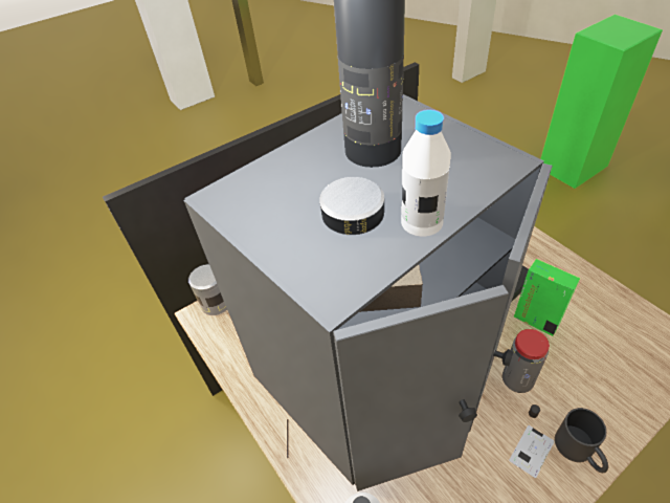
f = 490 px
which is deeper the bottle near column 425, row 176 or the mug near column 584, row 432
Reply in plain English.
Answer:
It would be the mug.
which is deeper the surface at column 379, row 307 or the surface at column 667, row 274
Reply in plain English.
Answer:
It would be the surface at column 667, row 274.
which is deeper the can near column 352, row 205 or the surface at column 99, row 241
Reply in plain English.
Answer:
It would be the surface at column 99, row 241.
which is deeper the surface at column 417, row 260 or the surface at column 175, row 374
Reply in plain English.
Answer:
It would be the surface at column 175, row 374.
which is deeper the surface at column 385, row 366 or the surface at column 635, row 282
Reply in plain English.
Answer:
It would be the surface at column 635, row 282.
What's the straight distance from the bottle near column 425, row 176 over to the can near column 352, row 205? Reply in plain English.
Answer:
Around 4.3 in, point to point.
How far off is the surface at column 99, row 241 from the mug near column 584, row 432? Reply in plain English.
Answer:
About 84.0 in.
